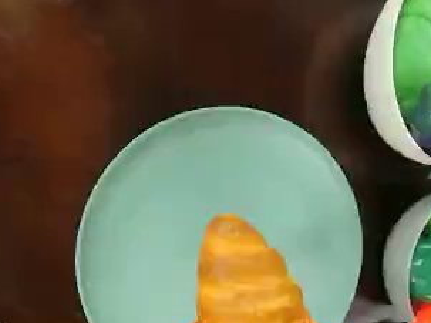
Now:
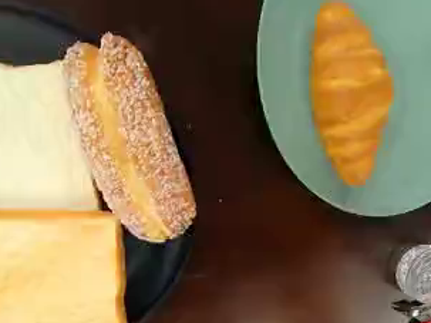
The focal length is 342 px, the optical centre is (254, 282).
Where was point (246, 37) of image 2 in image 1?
[71, 237]
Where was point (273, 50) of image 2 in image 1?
[98, 255]
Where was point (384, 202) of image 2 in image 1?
out of view
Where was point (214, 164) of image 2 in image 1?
out of view
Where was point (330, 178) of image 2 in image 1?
out of view
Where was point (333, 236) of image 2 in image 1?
out of view
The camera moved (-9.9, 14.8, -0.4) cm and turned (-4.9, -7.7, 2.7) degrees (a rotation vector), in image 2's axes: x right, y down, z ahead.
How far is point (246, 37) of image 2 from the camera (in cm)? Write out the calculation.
Match in image 1: (71, 237)
Lens distortion: small
Corrected for the turn = (71, 237) rotated by (4.9, 7.7, -2.7) degrees = (122, 218)
Parallax in y = 218 - 37 = 181 px
Pixels from centre = 218 - 282 = -64 px
Depth = (focal length * move down - pixels from centre * move ahead) / parallax = (342 * 14.8 - (-64) * (-0.4)) / 181 = (5061.6 - 25.6) / 181 = 5036 / 181 = 27.8 cm
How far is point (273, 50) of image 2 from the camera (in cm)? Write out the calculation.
Match in image 1: (98, 255)
Lens distortion: small
Corrected for the turn = (98, 255) rotated by (4.9, 7.7, -2.7) degrees = (148, 233)
Parallax in y = 233 - 50 = 183 px
Pixels from centre = 233 - 282 = -49 px
Depth = (focal length * move down - pixels from centre * move ahead) / parallax = (342 * 14.8 - (-49) * (-0.4)) / 183 = (5061.6 - 19.6) / 183 = 5042 / 183 = 27.6 cm
